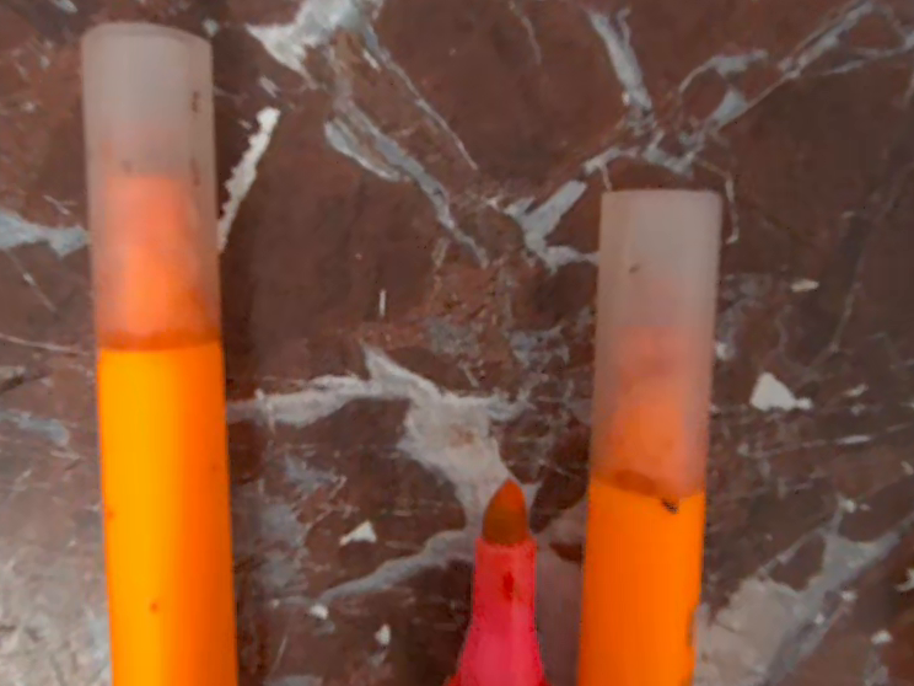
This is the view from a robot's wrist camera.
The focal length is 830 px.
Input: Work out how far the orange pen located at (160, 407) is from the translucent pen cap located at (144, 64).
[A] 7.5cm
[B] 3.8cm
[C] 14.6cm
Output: [B]
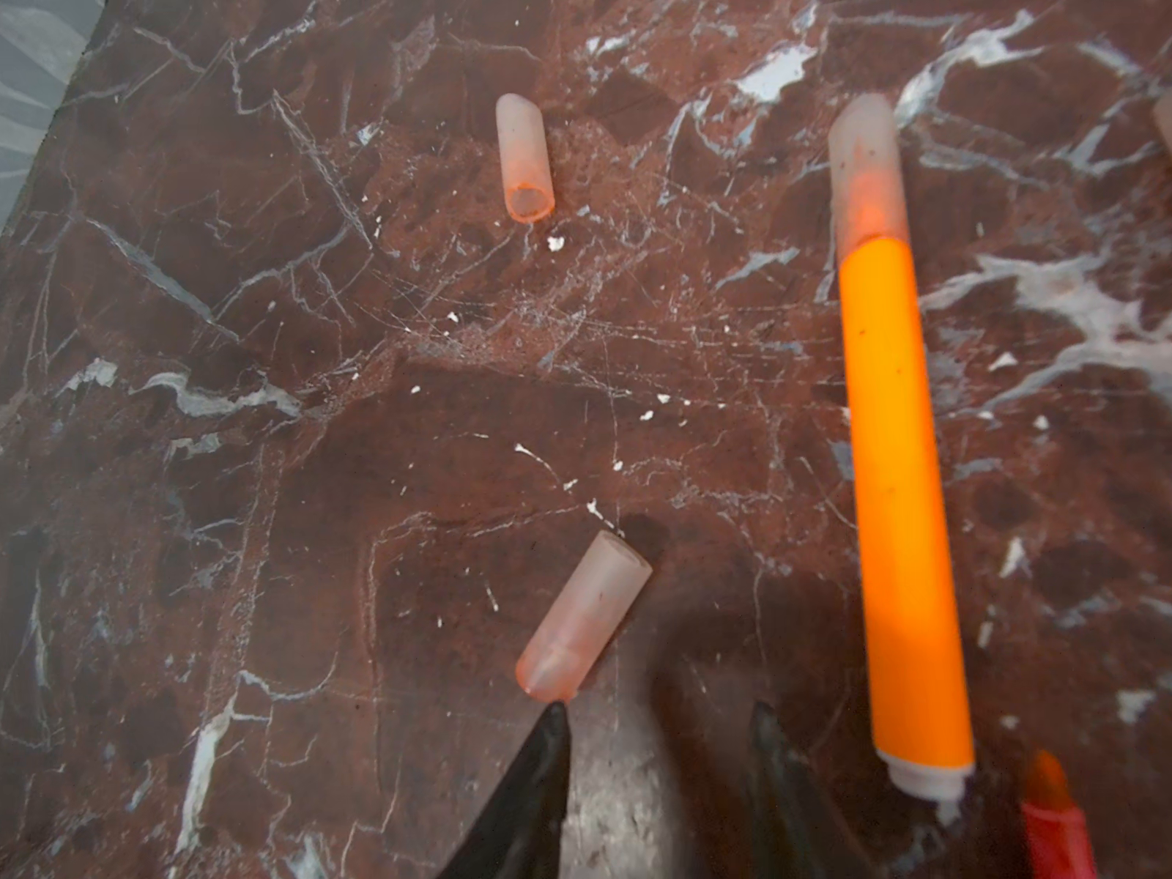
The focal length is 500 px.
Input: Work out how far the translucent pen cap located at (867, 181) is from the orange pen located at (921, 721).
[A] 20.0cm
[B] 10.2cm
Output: [B]
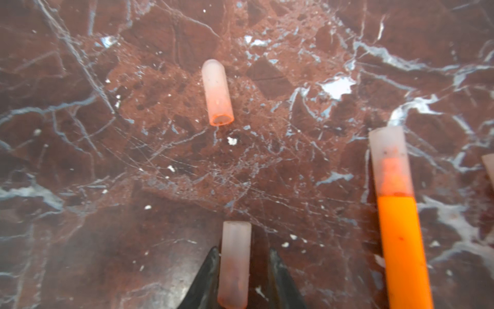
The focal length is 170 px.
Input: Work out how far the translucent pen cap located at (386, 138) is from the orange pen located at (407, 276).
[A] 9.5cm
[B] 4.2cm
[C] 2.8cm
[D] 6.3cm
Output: [D]
